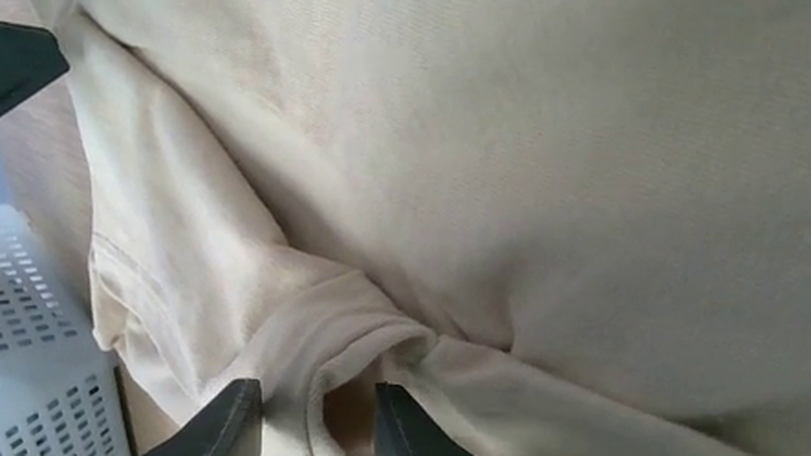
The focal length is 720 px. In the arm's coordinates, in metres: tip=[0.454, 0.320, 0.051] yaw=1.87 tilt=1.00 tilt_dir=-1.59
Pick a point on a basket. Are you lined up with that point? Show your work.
Basket: pixel (17, 376)
Where the gripper would land if lowered straight down: (313, 393)
Gap right in the picture ≈ -0.265 m
Gap up in the picture ≈ -0.167 m (as if seen from straight overhead; perspective puts the point's pixel above the landing spot)
Picture right, in the arm's axes = (cos(yaw), sin(yaw)) = (cos(1.87), sin(1.87)) = (-0.295, 0.956)
Picture up, in the arm's axes = (-sin(yaw), cos(yaw)) = (-0.956, -0.295)
Move = gap right · picture right + gap up · picture up = -0.265 · (-0.295, 0.956) + (-0.167) · (-0.956, -0.295) = (0.238, -0.204) m
Goal = tip + move = (0.454, 0.320) + (0.238, -0.204) = (0.692, 0.116) m
Distance to move = √(0.238² + (-0.204)²) = 0.313 m
Lined up (within 0.02 m)? 0.313 ≥ 0.02, so no
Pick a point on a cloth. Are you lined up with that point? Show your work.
Cloth: pixel (537, 147)
Where the gripper would land if lowered straight down: (313, 393)
Gap right in the picture ≈ 0.026 m
Gap up in the picture ≈ 0.058 m
Picture right, in the arm's axes = (cos(yaw), sin(yaw)) = (cos(1.87), sin(1.87)) = (-0.295, 0.956)
Picture up, in the arm's axes = (-sin(yaw), cos(yaw)) = (-0.956, -0.295)
Move = gap right · picture right + gap up · picture up = 0.026 · (-0.295, 0.956) + 0.058 · (-0.956, -0.295) = (-0.063, 0.008) m
Goal = tip + move = (0.454, 0.320) + (-0.063, 0.008) = (0.391, 0.328) m
Distance to move = √((-0.063)² + 0.008²) = 0.064 m
Lined up (within 0.02 m)? 0.064 ≥ 0.02, so no
